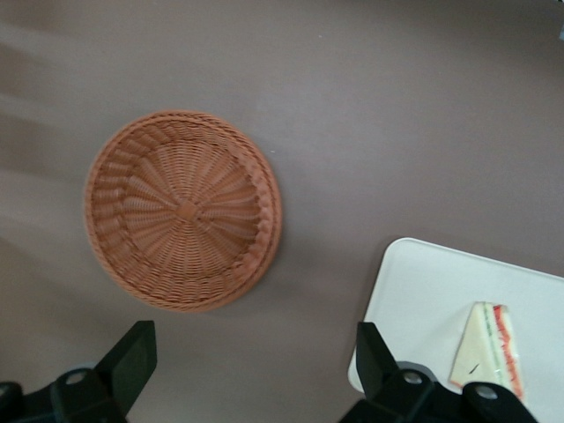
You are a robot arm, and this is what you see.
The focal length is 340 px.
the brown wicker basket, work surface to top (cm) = 5.9
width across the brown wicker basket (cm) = 28.7
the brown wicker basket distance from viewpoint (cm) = 53.1
